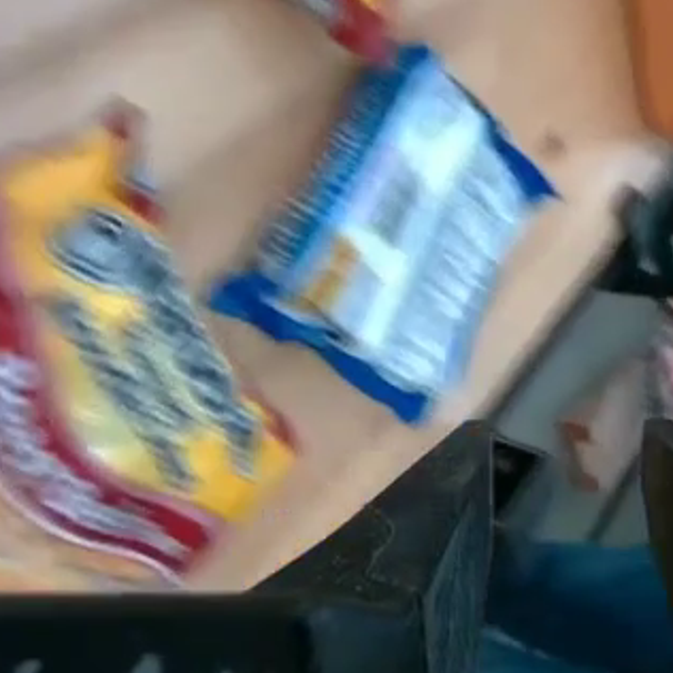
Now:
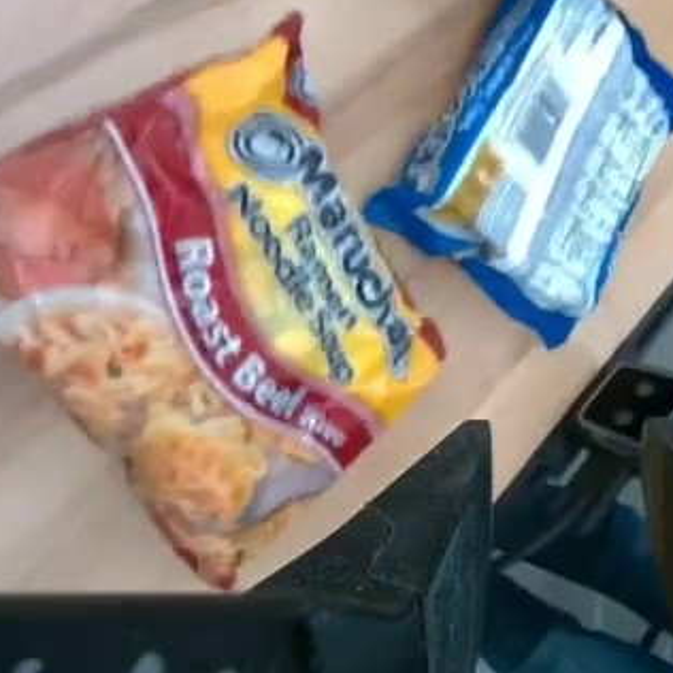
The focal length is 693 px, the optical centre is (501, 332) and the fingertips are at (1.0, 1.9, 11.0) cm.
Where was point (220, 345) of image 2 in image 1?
[30, 467]
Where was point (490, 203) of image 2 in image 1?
[344, 291]
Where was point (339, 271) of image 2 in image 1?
[174, 372]
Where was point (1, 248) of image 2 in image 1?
out of view
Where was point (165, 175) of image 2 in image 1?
out of view
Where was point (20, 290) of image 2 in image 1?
out of view
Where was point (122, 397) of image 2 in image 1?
out of view
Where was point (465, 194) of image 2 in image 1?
[318, 282]
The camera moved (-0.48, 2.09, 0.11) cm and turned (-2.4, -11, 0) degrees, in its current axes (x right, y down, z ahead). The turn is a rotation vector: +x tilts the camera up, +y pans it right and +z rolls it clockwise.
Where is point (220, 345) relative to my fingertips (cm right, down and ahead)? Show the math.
Same point in image 1: (30, 467)
Lens distortion: small
Corrected for the turn = (30, 467) rotated by (2.4, 11, 0) degrees = (206, 425)
Shift in y = 425 - 345 = 80 px
Pixels from centre = 425 - 332 = 93 px
Depth = (focal length × move down - pixels from centre × move ahead) / shift = (693 × 2.09 - 93 × 0.11) / 80 = (1448.37 - 10.23) / 80 = 1438.14 / 80 = 18.0 cm
Right of the camera = (x - centre x) × depth / focal length = (220 - 501) × 18.0 / 693 = -7.3 cm
Down from the camera = (y - centre y) × depth / focal length = (345 - 332) × 18.0 / 693 = 0.3 cm
Offset = (right, down, depth) - fingertips = (-7.3, 0.3, 18.0) - (1.0, 1.9, 11.0) = (-8.3, -1.6, 7.0) cm
Would closing now pinch that exact spot? no
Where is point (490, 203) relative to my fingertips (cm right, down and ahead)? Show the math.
Same point in image 1: (344, 291)
Lens distortion: small
Corrected for the turn = (344, 291) rotated by (2.4, 11, 0) degrees = (479, 263)
Shift in y = 263 - 203 = 60 px
Pixels from centre = 263 - 332 = -69 px
Depth = (focal length × move down - pixels from centre × move ahead) / shift = (693 × 2.09 - (-69) × 0.11) / 60 = (1448.37 - (-7.59)) / 60 = 1455.96 / 60 = 24.3 cm
Right of the camera = (x - centre x) × depth / focal length = (490 - 501) × 24.3 / 693 = -0.4 cm
Down from the camera = (y - centre y) × depth / focal length = (203 - 332) × 24.3 / 693 = -4.5 cm
Offset = (right, down, depth) - fingertips = (-0.4, -4.5, 24.3) - (1.0, 1.9, 11.0) = (-1.4, -6.4, 13.3) cm
Would closing now pinch that exact spot? no
